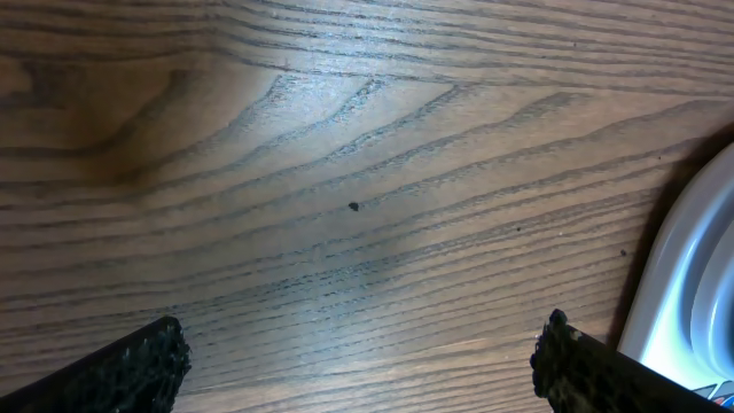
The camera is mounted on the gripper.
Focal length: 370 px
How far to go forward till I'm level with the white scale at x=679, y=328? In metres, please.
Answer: Approximately 0.080m
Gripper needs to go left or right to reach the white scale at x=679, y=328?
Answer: Right
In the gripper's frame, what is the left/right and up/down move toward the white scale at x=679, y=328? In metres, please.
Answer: Right: 0.169m; down: 0.075m
